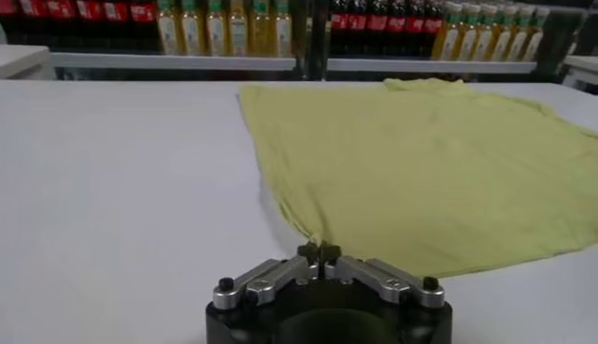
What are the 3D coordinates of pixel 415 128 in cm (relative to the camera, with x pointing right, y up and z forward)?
(17.5, 7.3, 46.3)

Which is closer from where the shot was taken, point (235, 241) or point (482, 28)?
point (235, 241)

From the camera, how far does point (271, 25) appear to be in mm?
1011

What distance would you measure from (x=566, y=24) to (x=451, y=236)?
53.40 inches

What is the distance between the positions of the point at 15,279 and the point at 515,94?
32.32 inches

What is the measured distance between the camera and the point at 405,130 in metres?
0.454

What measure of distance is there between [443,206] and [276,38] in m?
0.897

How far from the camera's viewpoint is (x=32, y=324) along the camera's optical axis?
0.609 ft

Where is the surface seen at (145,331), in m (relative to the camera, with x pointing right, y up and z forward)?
(-0.094, -0.094, 0.187)

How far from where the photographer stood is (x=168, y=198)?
291 mm

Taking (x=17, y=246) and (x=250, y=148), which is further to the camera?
(x=250, y=148)

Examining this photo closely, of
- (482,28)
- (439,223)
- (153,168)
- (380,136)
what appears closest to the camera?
(439,223)

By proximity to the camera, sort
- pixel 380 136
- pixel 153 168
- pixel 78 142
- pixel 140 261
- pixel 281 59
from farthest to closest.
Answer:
1. pixel 281 59
2. pixel 380 136
3. pixel 78 142
4. pixel 153 168
5. pixel 140 261

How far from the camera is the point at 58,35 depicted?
2.969 ft

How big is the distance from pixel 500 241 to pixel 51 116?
55.0cm

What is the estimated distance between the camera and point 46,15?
0.870 meters

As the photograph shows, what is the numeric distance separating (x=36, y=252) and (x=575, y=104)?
887 millimetres

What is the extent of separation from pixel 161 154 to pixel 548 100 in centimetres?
74.1

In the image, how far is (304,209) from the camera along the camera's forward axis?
0.288m

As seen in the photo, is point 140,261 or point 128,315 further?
point 140,261

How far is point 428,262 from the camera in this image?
0.863ft

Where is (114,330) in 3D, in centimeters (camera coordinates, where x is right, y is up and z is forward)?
(-11.3, -9.4, 18.6)

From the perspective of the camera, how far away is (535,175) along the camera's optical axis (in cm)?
37.4
